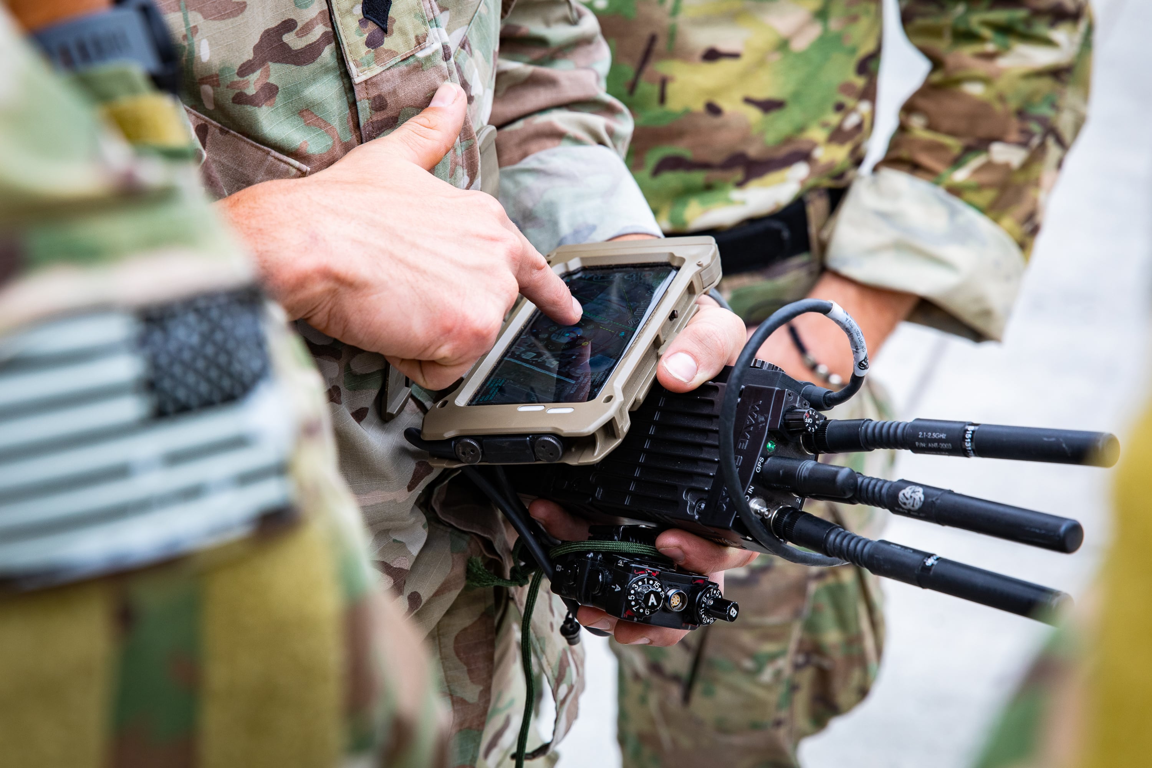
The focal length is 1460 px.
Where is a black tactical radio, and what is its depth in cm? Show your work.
Pixel: (751, 486)
Edges: (406, 434), (1108, 463)
Size in pixels = √((1108 - 406)² + (463 - 434)²) = 703 px
Actual size ≈ 31.0 cm
Depth = focal length × actual size / size in pixels = 1460 × 31.0 / 703 = 64.4 cm
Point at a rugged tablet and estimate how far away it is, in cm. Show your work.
Pixel: (575, 360)
Edges: (448, 465), (709, 237)
Size in pixels = √((709 - 448)² + (465 - 237)²) = 347 px
Actual size ≈ 16.2 cm
Depth = focal length × actual size / size in pixels = 1460 × 16.2 / 347 = 68.2 cm
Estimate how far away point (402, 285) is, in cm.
60.8
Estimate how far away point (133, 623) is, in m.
0.402
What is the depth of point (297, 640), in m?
0.407
